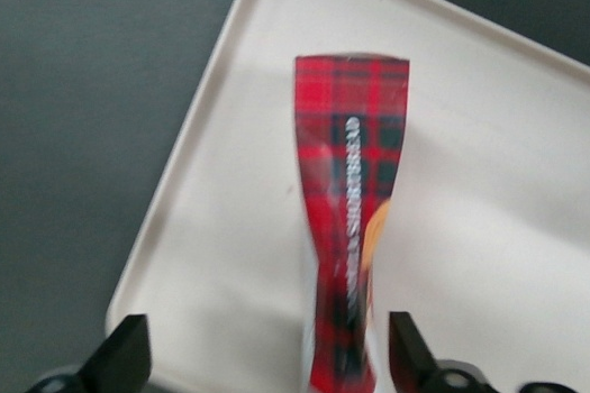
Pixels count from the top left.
Input: Work out whether, in its camera frame, the gripper shifts up or down to point straight at the box near 348,185.
Output: That's a move up.
Input: Which way must you shift to be aligned with the tray near 519,185: left or right?
Output: Right, that's it.
Input: Would the hand remain short of the tray near 519,185 following a 0.05 m forward move along its axis? Reply YES or NO.
Output: YES
Input: If I wanted my jaws lined up with the box near 348,185, how far would I slide sideways?
Output: For the box near 348,185: 0.030 m right.
Input: Figure out if the end effector must move up or down in its own image frame to point at the tray near 519,185.
Output: Should be up.
